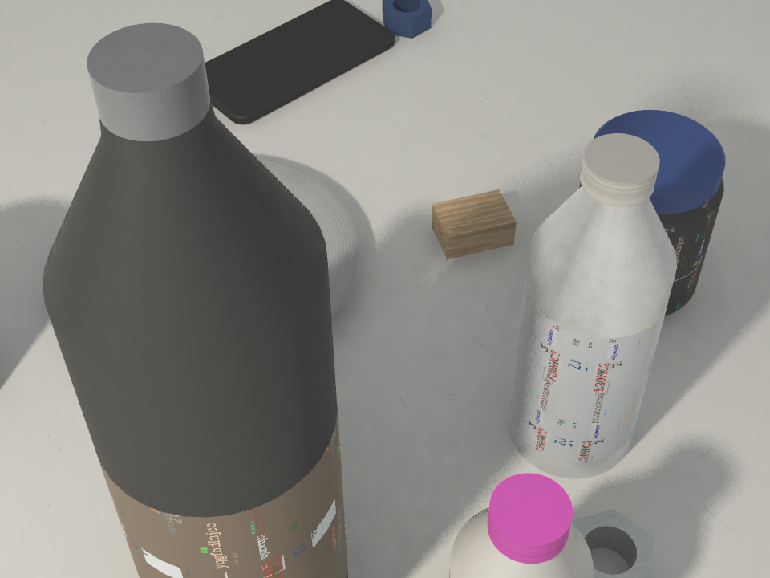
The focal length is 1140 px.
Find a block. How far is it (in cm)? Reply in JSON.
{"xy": [473, 224], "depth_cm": 66.9}
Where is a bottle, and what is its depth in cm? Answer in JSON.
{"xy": [198, 330], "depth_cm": 32.3}
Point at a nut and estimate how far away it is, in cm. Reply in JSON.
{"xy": [619, 541], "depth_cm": 53.9}
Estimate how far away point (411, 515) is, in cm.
56.1
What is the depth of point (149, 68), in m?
0.294
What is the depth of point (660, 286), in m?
0.483
